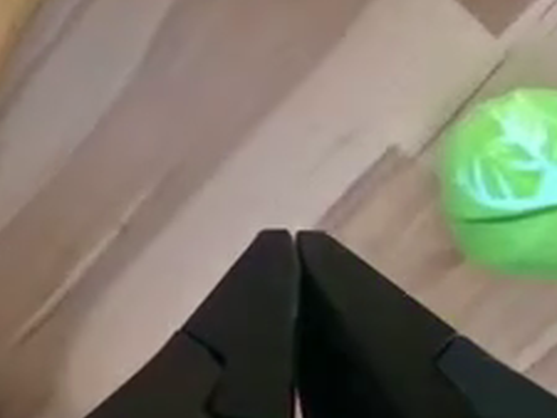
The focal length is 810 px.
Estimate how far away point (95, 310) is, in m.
0.25
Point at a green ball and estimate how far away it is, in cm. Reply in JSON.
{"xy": [543, 191], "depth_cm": 19.2}
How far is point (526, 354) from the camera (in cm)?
25.8
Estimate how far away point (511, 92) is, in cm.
22.5
